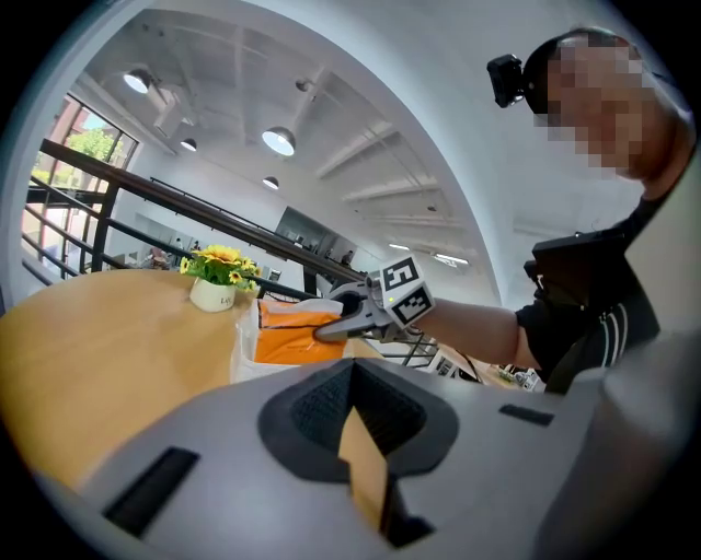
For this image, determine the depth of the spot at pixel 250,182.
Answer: approximately 3.906 m
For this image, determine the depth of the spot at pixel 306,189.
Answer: approximately 4.643 m
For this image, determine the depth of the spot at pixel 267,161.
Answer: approximately 3.791 m
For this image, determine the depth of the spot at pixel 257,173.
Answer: approximately 3.824 m
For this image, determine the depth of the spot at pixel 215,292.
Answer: approximately 0.352 m
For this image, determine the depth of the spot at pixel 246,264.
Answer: approximately 0.402 m
